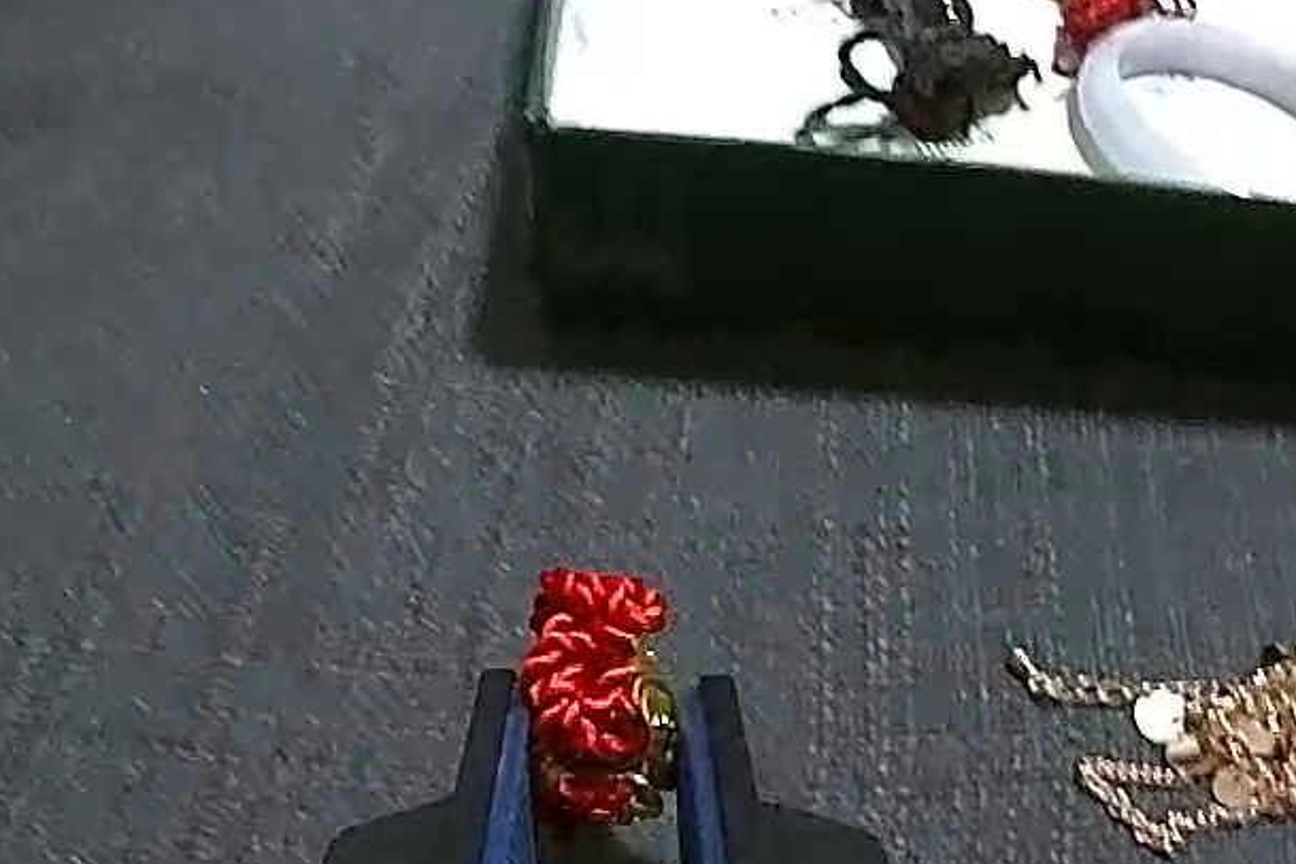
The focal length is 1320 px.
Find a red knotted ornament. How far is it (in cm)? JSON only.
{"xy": [590, 694], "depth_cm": 11.5}
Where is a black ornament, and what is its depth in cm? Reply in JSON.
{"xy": [920, 56], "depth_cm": 22.6}
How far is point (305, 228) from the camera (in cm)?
20.7
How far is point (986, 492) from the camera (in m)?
0.17
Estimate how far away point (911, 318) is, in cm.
18.7
